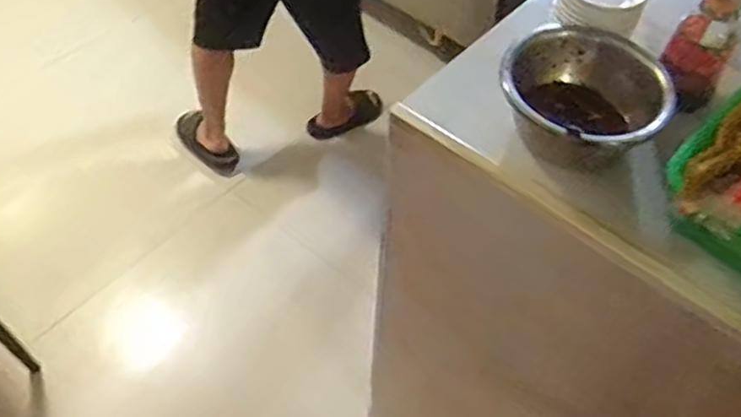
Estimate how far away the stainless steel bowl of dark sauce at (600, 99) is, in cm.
72.3
